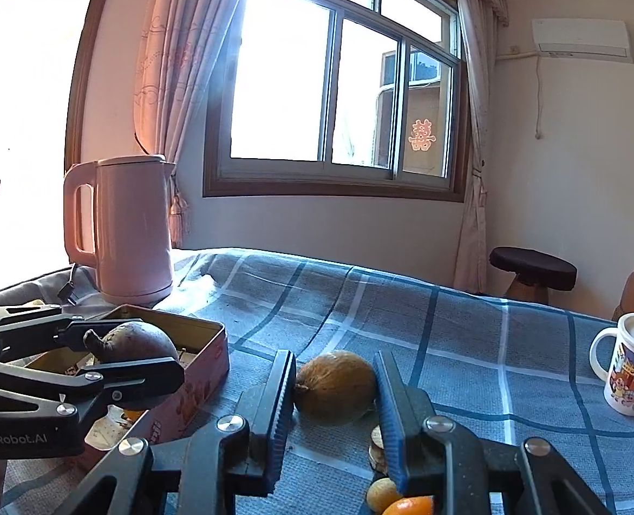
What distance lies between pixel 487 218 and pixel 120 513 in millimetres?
2732

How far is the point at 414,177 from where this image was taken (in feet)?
6.59

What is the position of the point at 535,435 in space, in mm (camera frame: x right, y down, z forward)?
(201, 162, 224)

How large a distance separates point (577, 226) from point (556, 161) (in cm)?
48.8

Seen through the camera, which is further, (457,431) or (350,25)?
(350,25)

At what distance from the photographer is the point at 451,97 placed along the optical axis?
2037mm

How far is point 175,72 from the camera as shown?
0.94 m

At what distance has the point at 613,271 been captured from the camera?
1.57 metres

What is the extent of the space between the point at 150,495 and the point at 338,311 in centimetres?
40.1

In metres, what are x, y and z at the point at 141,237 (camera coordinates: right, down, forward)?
(-0.271, -0.033, 0.462)

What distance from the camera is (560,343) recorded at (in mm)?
338

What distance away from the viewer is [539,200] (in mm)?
2012

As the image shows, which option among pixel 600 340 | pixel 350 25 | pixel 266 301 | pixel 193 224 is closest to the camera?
pixel 600 340

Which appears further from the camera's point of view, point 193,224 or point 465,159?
point 465,159

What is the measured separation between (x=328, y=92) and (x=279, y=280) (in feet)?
4.30

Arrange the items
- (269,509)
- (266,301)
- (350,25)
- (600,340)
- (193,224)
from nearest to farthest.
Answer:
(269,509) → (600,340) → (266,301) → (193,224) → (350,25)

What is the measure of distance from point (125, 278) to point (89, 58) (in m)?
0.97

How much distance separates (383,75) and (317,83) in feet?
1.62

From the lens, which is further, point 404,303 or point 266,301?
point 266,301

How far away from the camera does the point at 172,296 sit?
503 millimetres

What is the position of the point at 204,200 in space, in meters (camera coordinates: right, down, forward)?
(-0.436, -0.224, 1.225)

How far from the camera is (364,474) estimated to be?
20.6 centimetres

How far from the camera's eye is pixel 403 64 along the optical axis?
1.71 m
